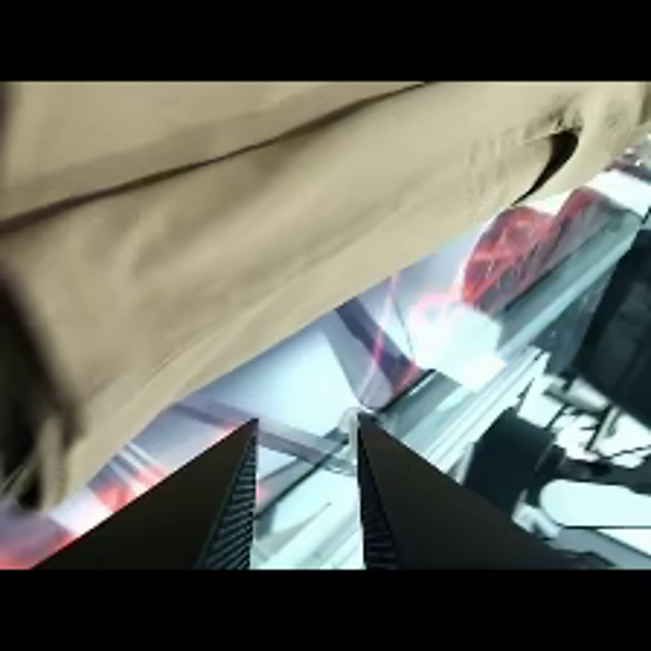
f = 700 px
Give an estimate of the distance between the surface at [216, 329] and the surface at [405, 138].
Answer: ~14.4 cm
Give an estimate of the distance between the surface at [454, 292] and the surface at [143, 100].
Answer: ~40.6 cm
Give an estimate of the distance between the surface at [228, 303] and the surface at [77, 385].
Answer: ~8.0 cm
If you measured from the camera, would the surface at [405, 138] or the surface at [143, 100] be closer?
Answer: The surface at [143, 100]
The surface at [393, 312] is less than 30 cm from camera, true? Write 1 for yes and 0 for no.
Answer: 0
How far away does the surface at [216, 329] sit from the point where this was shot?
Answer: ~31.7 cm
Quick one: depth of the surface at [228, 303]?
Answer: ~31.5 cm
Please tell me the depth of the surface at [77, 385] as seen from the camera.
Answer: ~26.3 cm
